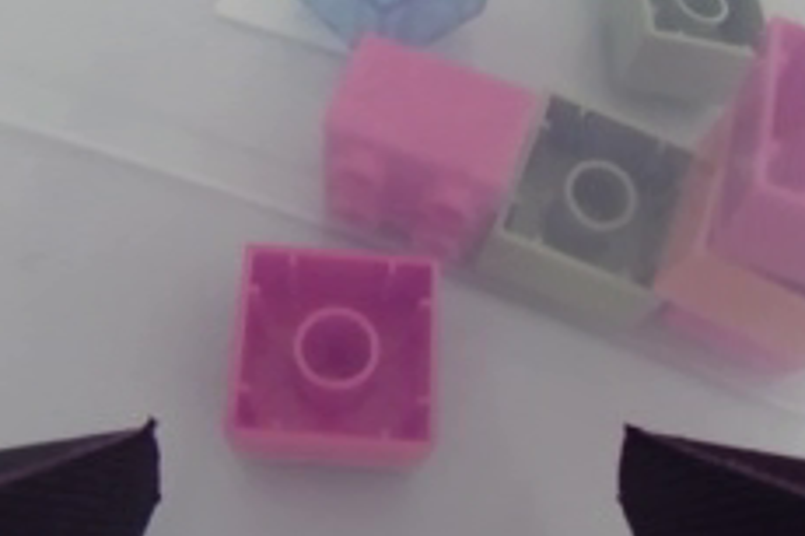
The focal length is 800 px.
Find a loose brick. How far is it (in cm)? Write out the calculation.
Location: (334, 352)
Edge pixels: (327, 460), (343, 254)
Size in pixels = sqrt((343 - 327)**2 + (460 - 254)**2) = 207 px
Real size ~ 3.3 cm
Distance from the camera = focal length * real size / size in pixels = 800 * 3.3 / 207 = 12.8 cm
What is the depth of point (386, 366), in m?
0.128
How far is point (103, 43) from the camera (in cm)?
16.9
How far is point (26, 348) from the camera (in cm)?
13.7
